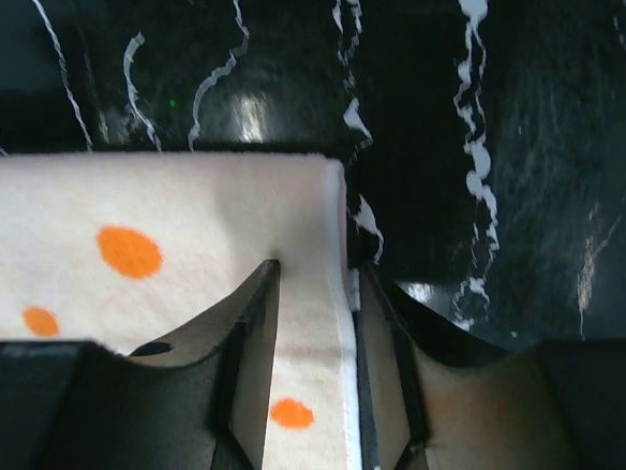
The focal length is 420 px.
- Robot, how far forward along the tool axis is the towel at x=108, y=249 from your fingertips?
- about 12 mm
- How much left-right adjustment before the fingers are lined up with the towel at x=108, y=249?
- 80 mm to the left
